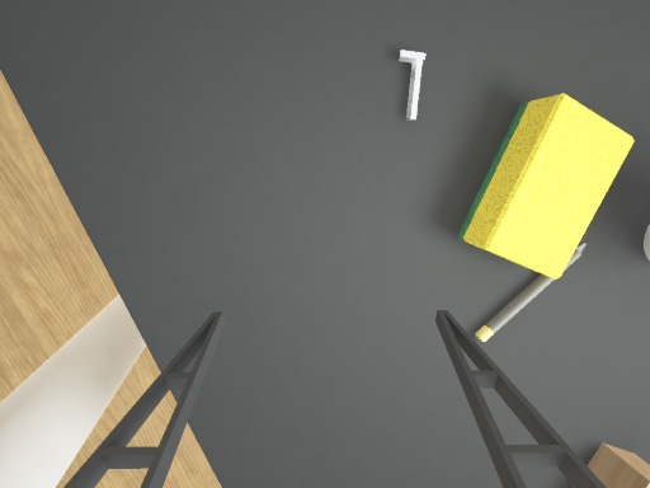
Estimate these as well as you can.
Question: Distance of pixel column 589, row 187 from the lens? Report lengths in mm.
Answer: approx. 209 mm

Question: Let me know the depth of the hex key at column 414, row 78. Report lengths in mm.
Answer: approx. 200 mm

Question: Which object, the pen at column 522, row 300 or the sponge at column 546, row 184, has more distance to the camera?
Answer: the pen

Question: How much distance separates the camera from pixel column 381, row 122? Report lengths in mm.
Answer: approx. 208 mm

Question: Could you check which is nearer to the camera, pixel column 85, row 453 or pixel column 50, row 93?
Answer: pixel column 50, row 93

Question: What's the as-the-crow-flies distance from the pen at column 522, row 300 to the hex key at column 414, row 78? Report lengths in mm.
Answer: approx. 181 mm

